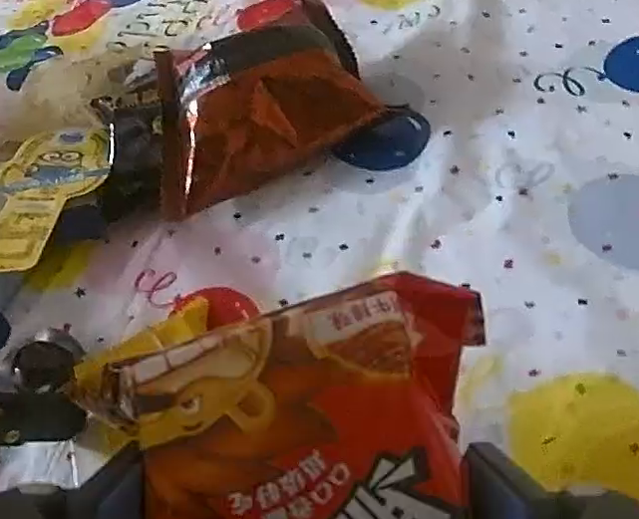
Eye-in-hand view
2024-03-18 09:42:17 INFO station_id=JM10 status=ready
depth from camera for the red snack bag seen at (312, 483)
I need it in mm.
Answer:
123 mm
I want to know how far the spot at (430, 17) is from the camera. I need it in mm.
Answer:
351 mm
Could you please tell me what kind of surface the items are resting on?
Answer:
A white tablecloth with a colorful balloon pattern.
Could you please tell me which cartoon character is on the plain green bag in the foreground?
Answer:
The bag in the foreground is red rather than plain green, and it shows a yellow cartoon character with a fierce look.
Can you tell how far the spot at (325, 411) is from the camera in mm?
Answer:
130 mm
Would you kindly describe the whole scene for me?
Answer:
Several packages lie on a white cloth printed with balloons and small confetti-like shapes. A bright red snack bag with a cartoon character is in the foreground near the gripper, and a reddish-brown packet lies farther back. To the left of that packet are a dark item and a yellow label or package with a cartoon face.
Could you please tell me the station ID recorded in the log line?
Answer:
JM10
